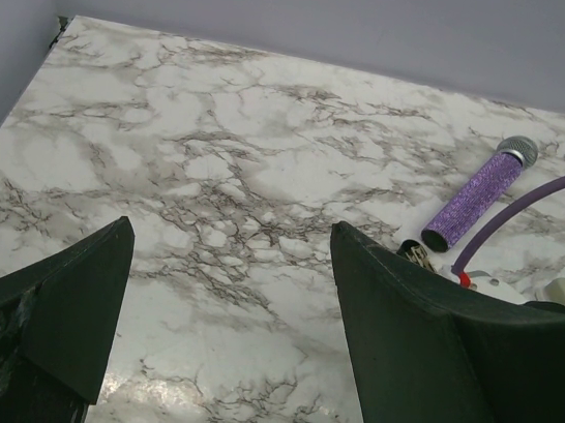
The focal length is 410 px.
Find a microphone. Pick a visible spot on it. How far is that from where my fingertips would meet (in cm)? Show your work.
Where the fingertips would meet: pixel (230, 230), depth ≈ 14.9 cm
Microphone: pixel (515, 154), depth ≈ 54.3 cm
Ahead = object depth - fingertip depth = 54.3 - 14.9 = 39.4 cm
Right of the fingertips ≈ 36.9 cm
Down from the fingertips ≈ -5.3 cm
Distance = sqrt(ahead^2 + right^2 + down^2) = sqrt(39.4^2 + 36.9^2 + (-5.3)^2) = 54.2 cm
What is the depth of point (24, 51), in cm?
58.7
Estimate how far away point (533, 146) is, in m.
0.552
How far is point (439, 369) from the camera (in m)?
0.065
